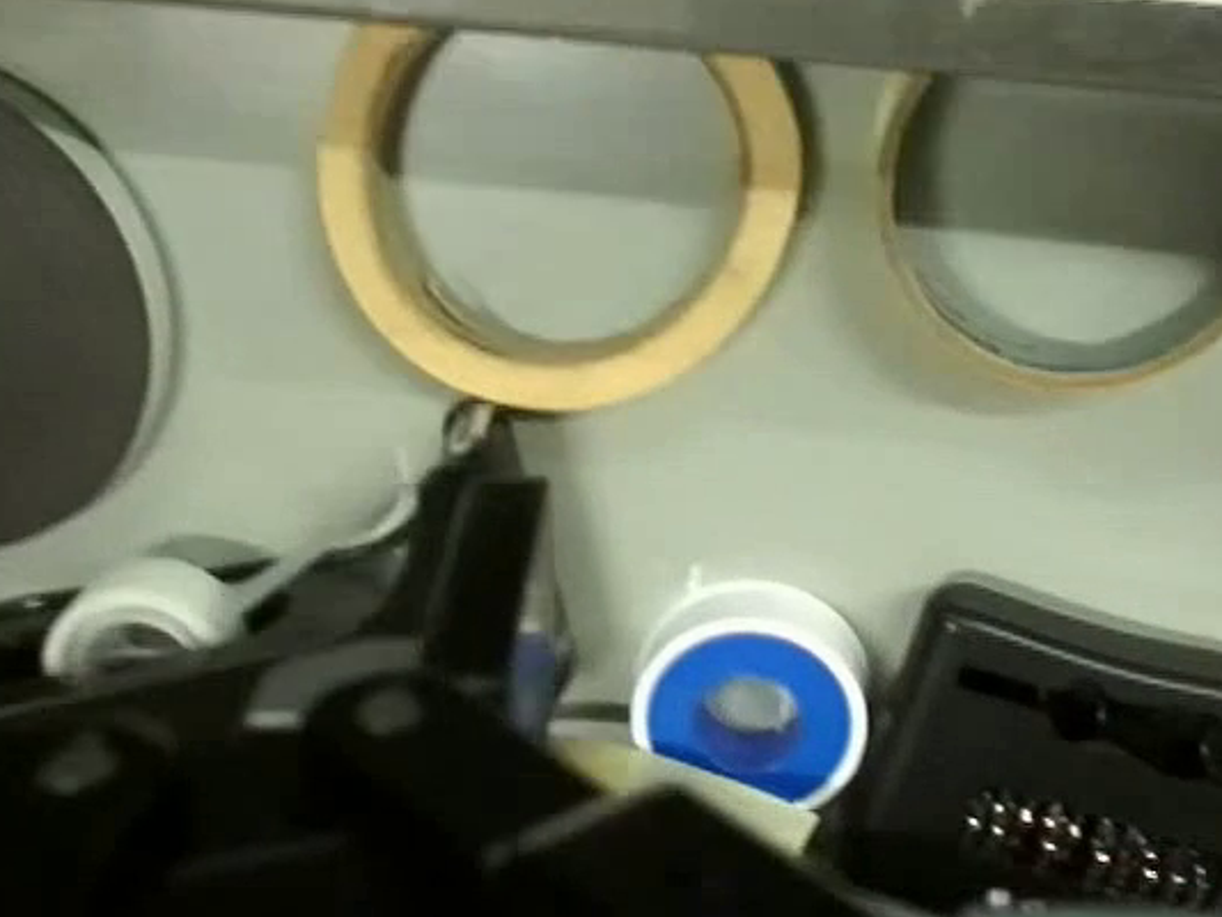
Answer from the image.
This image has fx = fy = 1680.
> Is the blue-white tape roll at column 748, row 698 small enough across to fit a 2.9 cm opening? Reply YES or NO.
NO.
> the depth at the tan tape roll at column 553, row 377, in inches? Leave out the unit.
15.3
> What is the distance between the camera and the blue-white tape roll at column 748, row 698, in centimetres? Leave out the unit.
40.6
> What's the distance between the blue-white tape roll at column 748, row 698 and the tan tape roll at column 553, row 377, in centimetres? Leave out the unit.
9.1
